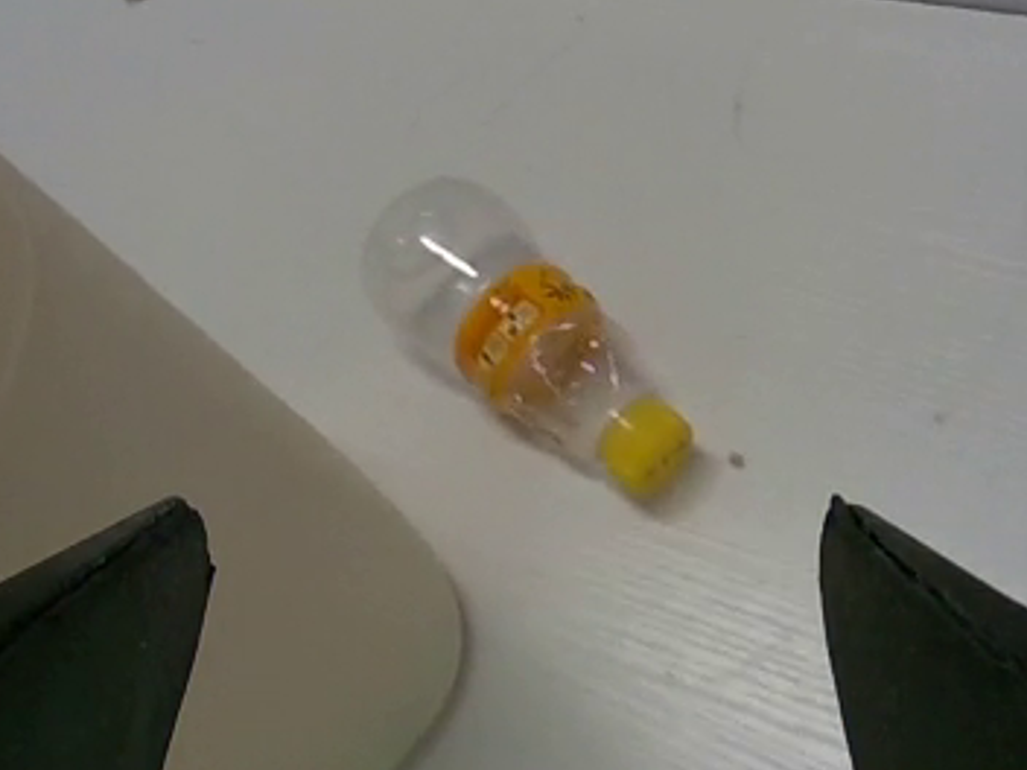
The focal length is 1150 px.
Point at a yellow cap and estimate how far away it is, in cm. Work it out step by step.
Location: (649, 438)
Edge pixels: (612, 478), (678, 412)
Apparent size = sqrt((678 - 612)**2 + (478 - 412)**2) = 93 px
Real size ~ 3.3 cm
Depth = focal length * real size / apparent size = 1150 * 3.3 / 93 = 40.8 cm
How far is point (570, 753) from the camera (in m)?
0.395
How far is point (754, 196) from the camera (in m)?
0.463
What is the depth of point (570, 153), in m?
0.504
